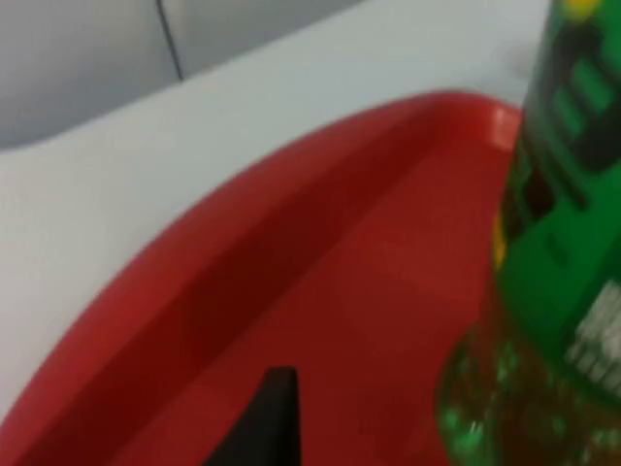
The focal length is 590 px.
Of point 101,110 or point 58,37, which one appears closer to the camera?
point 58,37

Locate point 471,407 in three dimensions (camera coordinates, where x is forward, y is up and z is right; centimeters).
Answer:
(14.9, -4.1, 3.9)

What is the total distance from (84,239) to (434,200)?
0.451 feet

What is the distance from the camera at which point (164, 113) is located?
10.89 inches

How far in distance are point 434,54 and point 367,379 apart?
0.17 m

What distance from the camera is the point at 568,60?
0.07 metres

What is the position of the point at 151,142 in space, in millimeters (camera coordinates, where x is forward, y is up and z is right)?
(265, 45, -72)

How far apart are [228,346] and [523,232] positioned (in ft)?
0.43

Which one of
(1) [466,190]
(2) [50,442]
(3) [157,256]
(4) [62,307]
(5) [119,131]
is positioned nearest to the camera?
(2) [50,442]

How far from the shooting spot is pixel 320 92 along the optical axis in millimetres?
280

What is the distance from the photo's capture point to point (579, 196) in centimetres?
7.3

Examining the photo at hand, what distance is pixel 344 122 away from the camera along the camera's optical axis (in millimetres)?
227

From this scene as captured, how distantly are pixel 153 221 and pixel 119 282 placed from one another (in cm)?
5.3

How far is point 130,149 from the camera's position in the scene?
0.863 ft

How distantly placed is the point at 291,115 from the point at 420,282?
0.10m

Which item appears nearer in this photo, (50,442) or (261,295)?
(50,442)

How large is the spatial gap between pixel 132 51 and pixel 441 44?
155 millimetres

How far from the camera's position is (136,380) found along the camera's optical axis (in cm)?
18.2

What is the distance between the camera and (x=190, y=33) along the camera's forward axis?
314 millimetres

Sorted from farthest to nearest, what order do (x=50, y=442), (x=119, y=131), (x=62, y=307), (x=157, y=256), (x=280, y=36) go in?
(x=280, y=36), (x=119, y=131), (x=62, y=307), (x=157, y=256), (x=50, y=442)

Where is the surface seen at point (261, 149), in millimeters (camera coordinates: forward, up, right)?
(259, 41, -23)

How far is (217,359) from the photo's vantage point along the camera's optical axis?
0.649ft

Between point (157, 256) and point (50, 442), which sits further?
point (157, 256)
